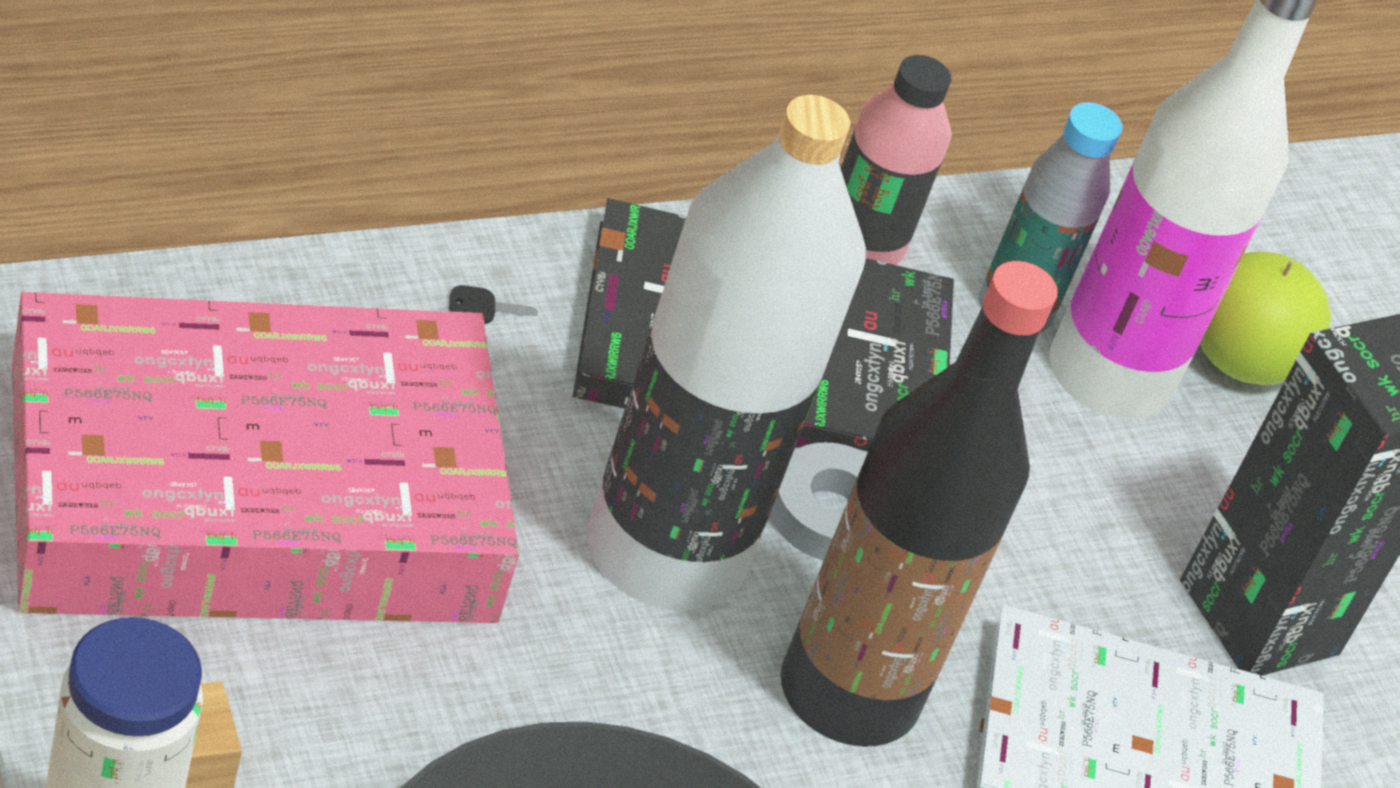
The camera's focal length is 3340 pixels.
The box at <257, 461> and the jar at <127, 708>: which one is nearer to the camera?
Answer:
The jar.
From where the camera stands, is the bottle at <730, 368> or the surface at <347, 162> closer?
Answer:
The bottle at <730, 368>.
Say the depth of the surface at <861, 448>. Measure in m.
Answer:
1.82 m.
Report the depth value at the surface at <1126, 352>. Measure in m.
Answer:
1.87 m.
Looking at this photo, what's the depth of the surface at <1090, 639>? Measure in m.
Answer:
1.76 m.
In the actual world, the bottle at <730, 368> is how far from the jar at <127, 708>? Measure in m.
Answer:
0.35 m.
What depth does the camera see the surface at <155, 413> at? Measure in m.
Answer:
1.66 m.
